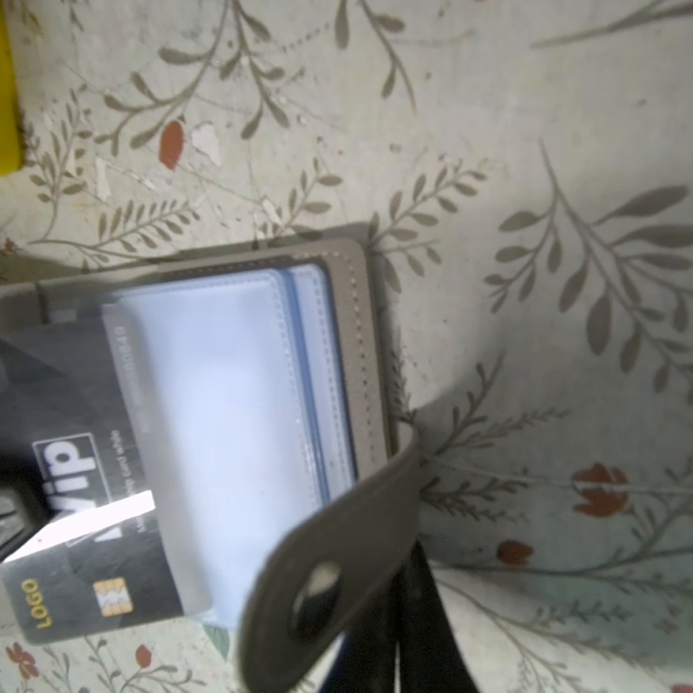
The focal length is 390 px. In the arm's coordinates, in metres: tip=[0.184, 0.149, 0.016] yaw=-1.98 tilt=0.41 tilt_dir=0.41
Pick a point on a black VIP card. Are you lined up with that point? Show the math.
Black VIP card: at (56, 396)
Going straight down, the gripper lands at: (404, 538)
Gap right in the image ≈ -0.086 m
Gap up in the image ≈ 0.035 m
Image right, in the arm's axes = (cos(yaw), sin(yaw)) = (cos(-1.98), sin(-1.98)) = (-0.398, -0.917)
Image up, in the arm's axes = (-sin(yaw), cos(yaw)) = (0.917, -0.398)
Move = gap right * image right + gap up * image up = -0.086 * (-0.398, -0.917) + 0.035 * (0.917, -0.398) = (0.066, 0.065) m
New position = tip + move = (0.184, 0.149) + (0.066, 0.065) = (0.250, 0.214) m
Length of the move = sqrt(0.066^2 + 0.065^2) = 0.093 m
Lined up (within 0.02 m)? 0.093 >= 0.02, so no
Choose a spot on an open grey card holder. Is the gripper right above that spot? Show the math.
Open grey card holder: at (365, 335)
Going straight down, the gripper lands at: (404, 538)
Gap right in the image ≈ -0.008 m
Gap up in the image ≈ 0.051 m
Image right, in the arm's axes = (cos(yaw), sin(yaw)) = (cos(-1.98), sin(-1.98)) = (-0.398, -0.917)
Image up, in the arm's axes = (-sin(yaw), cos(yaw)) = (0.917, -0.398)
Move = gap right * image right + gap up * image up = -0.008 * (-0.398, -0.917) + 0.051 * (0.917, -0.398) = (0.050, -0.013) m
New position = tip + move = (0.184, 0.149) + (0.050, -0.013) = (0.234, 0.136) m
Length of the move = sqrt(0.050^2 + (-0.013)^2) = 0.052 m
Lined up (within 0.02 m)? 0.052 >= 0.02, so no
